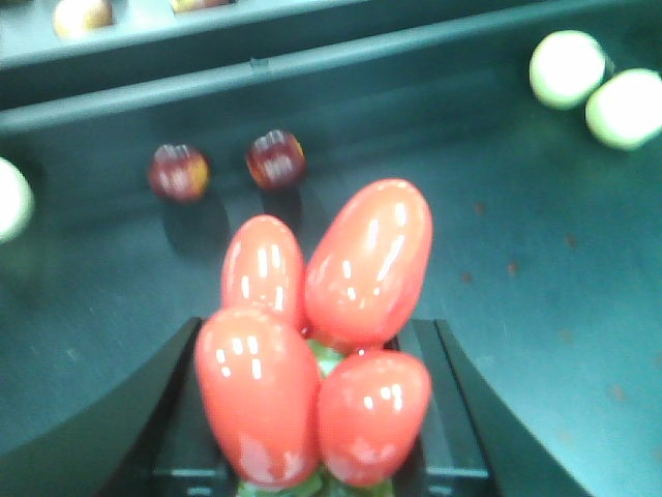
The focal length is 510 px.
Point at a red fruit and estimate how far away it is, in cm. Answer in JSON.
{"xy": [368, 263], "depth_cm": 10.0}
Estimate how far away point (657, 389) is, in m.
0.444
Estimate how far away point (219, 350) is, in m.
0.086
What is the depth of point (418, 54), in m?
0.652
